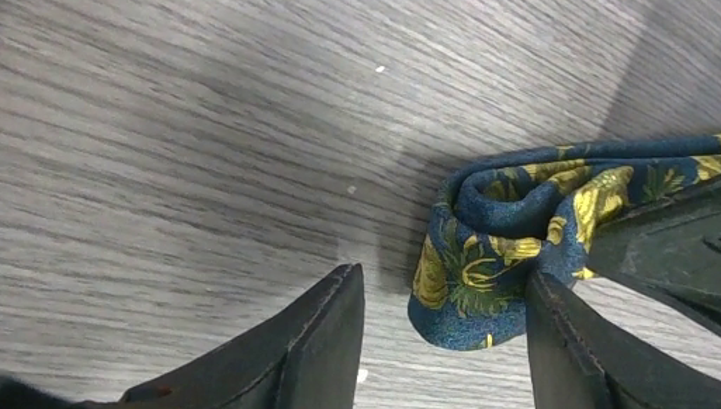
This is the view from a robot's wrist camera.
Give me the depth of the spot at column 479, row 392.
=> 19.2 centimeters
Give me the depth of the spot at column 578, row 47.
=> 16.4 centimeters
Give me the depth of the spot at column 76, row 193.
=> 13.2 centimeters
